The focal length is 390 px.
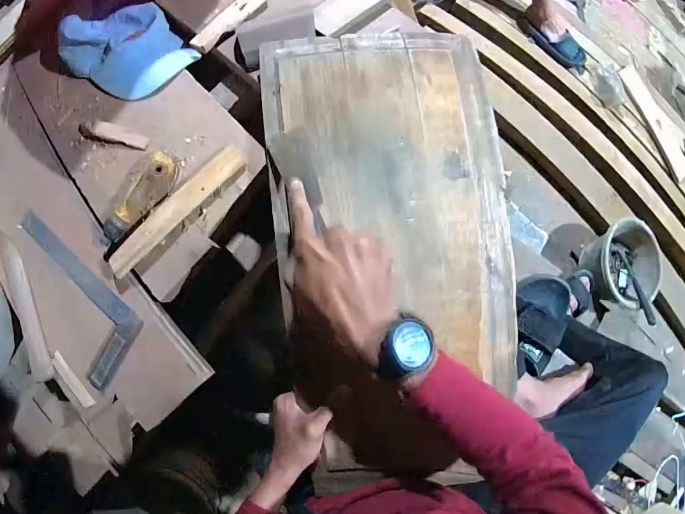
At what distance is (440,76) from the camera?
423 millimetres

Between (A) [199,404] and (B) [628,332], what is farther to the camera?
(B) [628,332]

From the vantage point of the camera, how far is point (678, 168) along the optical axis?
44.81 inches

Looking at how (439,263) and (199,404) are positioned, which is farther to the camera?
(199,404)

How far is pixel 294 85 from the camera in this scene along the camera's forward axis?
411 mm

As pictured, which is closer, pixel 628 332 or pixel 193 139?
pixel 193 139

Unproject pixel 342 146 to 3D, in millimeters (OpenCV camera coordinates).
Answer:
(1, -121, 418)

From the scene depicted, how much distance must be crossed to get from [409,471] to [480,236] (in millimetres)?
309

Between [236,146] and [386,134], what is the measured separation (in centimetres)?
16.9

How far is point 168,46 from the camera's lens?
44.9 cm

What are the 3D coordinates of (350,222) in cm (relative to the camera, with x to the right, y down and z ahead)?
(0.9, -3.7, 42.2)

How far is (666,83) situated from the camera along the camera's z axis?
1.370m

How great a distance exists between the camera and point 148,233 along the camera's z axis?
39.9 centimetres

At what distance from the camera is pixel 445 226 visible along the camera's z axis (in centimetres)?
43.0

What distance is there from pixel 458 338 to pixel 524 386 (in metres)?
0.220

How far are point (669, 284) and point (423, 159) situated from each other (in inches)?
58.71

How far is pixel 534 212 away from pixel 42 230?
1361 mm

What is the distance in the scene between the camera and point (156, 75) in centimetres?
43.8

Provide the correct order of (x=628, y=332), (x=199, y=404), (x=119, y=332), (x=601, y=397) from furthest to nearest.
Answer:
1. (x=628, y=332)
2. (x=199, y=404)
3. (x=601, y=397)
4. (x=119, y=332)

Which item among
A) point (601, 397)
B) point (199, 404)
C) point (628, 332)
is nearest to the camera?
point (601, 397)

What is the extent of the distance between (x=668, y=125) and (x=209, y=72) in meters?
1.741

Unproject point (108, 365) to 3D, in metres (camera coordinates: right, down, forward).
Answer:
(-0.282, 0.134, 0.401)

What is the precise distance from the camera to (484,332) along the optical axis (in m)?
0.441
